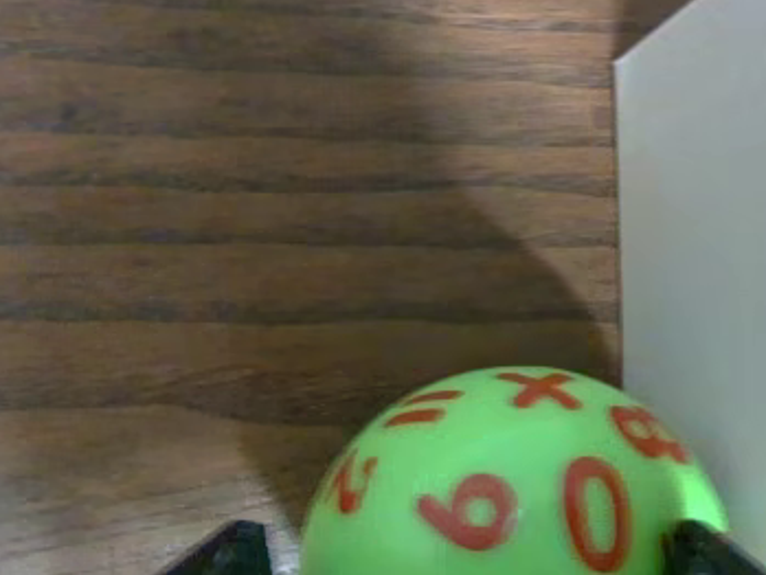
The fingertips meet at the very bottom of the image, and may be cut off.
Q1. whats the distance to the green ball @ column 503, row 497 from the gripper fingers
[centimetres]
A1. 1.8 cm

